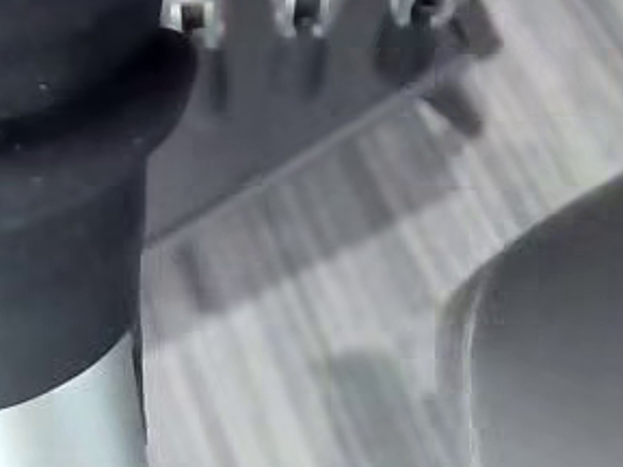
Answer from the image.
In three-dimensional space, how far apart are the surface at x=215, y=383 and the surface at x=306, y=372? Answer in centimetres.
Going straight from the surface at x=215, y=383 to the surface at x=306, y=372 covers 11.3 centimetres.
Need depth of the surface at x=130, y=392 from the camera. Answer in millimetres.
Measured from the camera, the surface at x=130, y=392 is 90 millimetres away.
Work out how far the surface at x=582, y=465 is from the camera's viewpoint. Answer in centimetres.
The range from the camera to the surface at x=582, y=465 is 16.2 centimetres.
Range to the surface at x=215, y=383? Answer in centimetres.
The distance from the camera to the surface at x=215, y=383 is 74.7 centimetres.
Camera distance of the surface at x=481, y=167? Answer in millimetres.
Relative to the camera, the surface at x=481, y=167 sits at a depth of 651 millimetres.
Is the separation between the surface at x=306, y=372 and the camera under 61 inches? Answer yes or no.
Yes.
